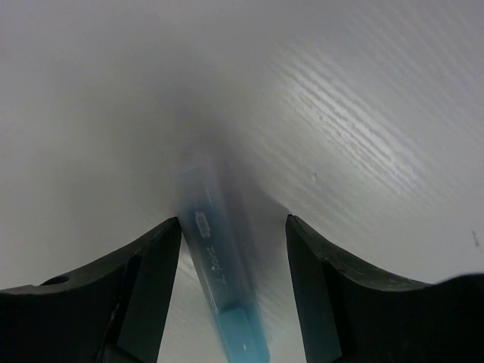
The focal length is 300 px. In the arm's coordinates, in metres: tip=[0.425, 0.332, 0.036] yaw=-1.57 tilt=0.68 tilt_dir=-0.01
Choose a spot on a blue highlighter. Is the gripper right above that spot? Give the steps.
Blue highlighter: pixel (209, 234)
Where the gripper would land: (233, 222)
Error right in the image ~ -0.012 m
Error up in the image ~ -0.005 m
Image right, in the arm's axes = (cos(yaw), sin(yaw)) = (cos(-1.57), sin(-1.57)) = (0.001, -1.000)
Image up, in the arm's axes = (-sin(yaw), cos(yaw)) = (1.000, 0.001)
Move = error right * image right + error up * image up = -0.012 * (0.001, -1.000) + (-0.005) * (1.000, 0.001) = (-0.005, 0.012) m
Target = tip + move = (0.425, 0.332) + (-0.005, 0.012) = (0.420, 0.344) m
Length of the move = sqrt((-0.005)**2 + 0.012**2) = 0.013 m
Lined up (within 0.02 m)? 0.013 < 0.02, so yes
